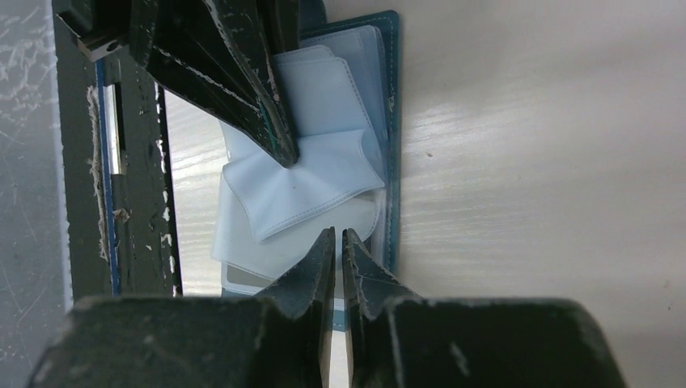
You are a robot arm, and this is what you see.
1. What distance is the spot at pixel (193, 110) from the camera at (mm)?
Its depth is about 228 mm.
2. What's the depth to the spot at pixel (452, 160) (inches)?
6.2 in.
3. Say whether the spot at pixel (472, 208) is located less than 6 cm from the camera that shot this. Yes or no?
No
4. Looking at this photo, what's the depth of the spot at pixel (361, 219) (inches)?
Maybe 6.7 in.
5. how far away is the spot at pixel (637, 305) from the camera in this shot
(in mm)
129 mm or so.
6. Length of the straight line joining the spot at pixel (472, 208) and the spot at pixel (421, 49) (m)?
Approximately 0.079 m.
